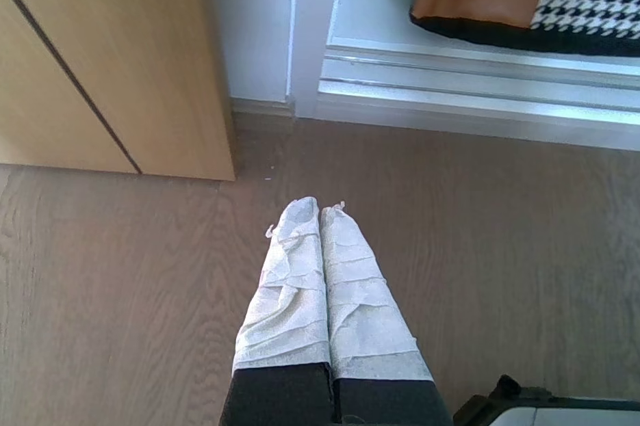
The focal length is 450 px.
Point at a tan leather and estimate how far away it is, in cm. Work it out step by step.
Pixel: (474, 4)
Edges: (413, 5), (536, 5)
Apparent size = 536 - 413 = 123 px
Physical size ≈ 18.2 cm
Depth = focal length * physical size / apparent size = 450 * 18.2 / 123 = 66.6 cm
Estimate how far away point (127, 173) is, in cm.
75.9
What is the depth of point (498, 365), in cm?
69.2
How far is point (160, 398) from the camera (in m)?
0.669
